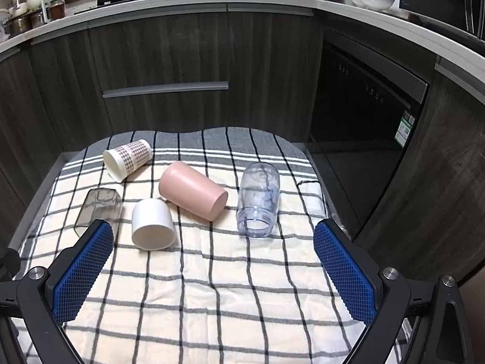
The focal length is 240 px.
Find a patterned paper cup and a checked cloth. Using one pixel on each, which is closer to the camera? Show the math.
Patterned paper cup: at (128, 158), depth ~ 47.7 cm
Checked cloth: at (210, 307), depth ~ 28.7 cm
Depths: 28.7 < 47.7
Closer: checked cloth
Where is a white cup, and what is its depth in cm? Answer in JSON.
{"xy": [152, 223], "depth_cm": 33.0}
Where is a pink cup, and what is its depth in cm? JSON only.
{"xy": [193, 190], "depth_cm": 39.5}
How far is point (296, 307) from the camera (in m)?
0.275
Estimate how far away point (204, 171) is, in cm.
51.3
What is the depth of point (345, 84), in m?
0.741
